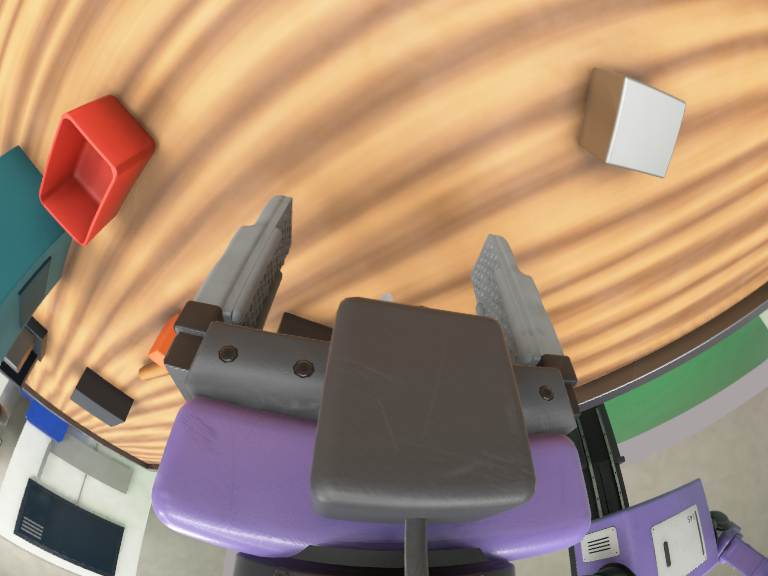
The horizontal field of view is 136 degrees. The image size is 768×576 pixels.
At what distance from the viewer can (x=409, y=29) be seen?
0.411 ft

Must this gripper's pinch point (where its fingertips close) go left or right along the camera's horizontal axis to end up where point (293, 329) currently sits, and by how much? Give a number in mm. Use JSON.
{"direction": "left", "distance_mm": 75}

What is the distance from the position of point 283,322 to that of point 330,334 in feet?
0.134

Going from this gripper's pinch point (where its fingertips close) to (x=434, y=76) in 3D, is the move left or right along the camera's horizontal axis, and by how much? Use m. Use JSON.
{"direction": "right", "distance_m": 0.024}

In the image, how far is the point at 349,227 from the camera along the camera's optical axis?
20.8 cm

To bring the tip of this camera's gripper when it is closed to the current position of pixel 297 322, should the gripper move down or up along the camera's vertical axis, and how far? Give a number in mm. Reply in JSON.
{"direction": "down", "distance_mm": 53}

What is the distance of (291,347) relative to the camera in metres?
0.071

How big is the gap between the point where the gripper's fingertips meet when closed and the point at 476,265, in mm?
48

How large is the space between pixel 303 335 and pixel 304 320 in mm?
16

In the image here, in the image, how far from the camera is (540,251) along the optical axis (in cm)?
21.5

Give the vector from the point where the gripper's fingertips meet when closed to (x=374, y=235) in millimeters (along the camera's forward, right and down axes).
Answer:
(55, -8, -10)

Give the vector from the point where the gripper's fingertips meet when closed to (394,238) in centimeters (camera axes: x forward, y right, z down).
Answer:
(5.6, 0.5, -0.8)

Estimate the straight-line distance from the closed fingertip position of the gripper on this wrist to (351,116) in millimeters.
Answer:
71

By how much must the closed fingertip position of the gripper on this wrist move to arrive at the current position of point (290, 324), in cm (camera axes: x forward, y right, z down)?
(10.0, -7.8, 5.4)

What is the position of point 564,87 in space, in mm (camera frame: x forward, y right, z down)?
(137, 101, -112)

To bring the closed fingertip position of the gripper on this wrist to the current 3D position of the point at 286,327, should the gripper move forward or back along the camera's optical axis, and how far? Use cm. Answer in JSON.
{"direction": "forward", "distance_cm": 9.6}

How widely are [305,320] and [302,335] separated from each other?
16 millimetres

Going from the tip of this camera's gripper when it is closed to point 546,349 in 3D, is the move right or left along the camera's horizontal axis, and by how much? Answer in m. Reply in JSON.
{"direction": "right", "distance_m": 0.053}

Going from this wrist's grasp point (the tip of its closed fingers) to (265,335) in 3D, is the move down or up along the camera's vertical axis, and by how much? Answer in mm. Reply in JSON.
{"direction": "down", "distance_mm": 36}

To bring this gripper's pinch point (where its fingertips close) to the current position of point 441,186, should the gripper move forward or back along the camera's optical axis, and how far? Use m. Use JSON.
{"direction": "forward", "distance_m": 0.030}
